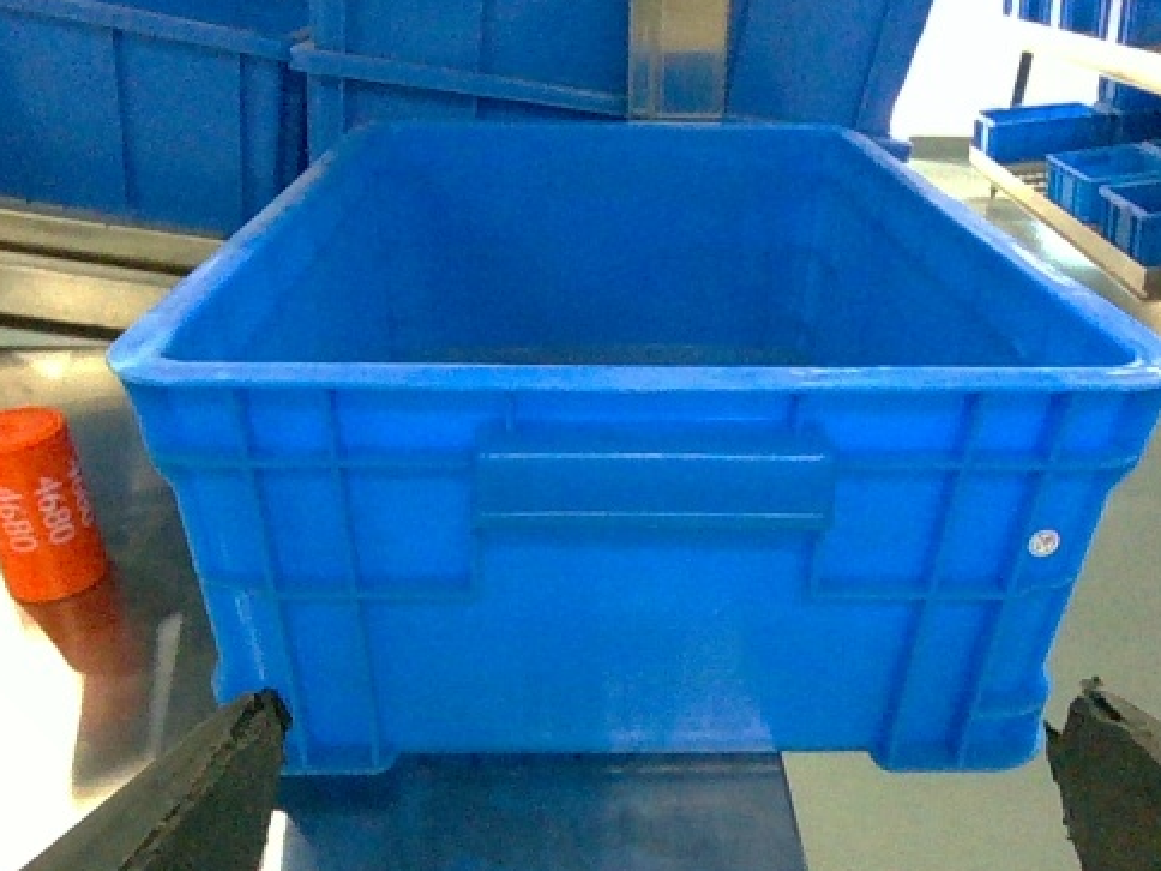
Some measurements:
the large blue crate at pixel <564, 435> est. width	31 cm
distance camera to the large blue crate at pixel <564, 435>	29 cm
